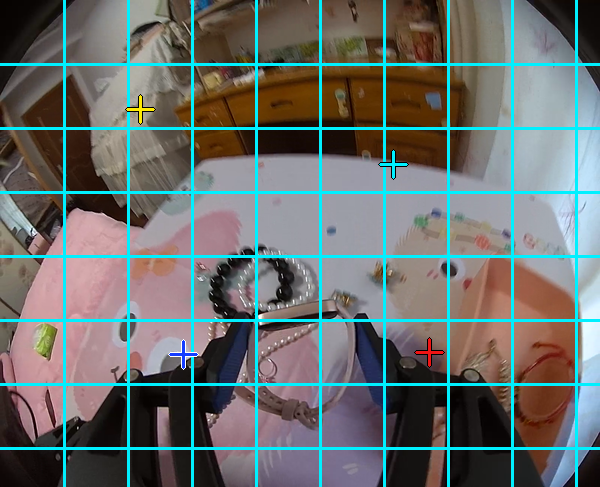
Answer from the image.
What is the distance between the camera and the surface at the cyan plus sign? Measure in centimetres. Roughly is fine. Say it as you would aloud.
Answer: twenty-nine centimetres
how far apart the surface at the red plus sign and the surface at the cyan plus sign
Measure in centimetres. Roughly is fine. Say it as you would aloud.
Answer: twenty-five centimetres
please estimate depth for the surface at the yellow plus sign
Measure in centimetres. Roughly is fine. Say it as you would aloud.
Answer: eighty-three centimetres
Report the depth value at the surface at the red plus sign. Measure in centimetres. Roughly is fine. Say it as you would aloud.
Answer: fifteen centimetres
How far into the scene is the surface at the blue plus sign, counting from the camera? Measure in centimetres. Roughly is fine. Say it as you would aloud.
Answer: twenty centimetres
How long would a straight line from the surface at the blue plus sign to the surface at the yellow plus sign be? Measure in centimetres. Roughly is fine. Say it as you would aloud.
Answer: one hundred thirty-six centimetres
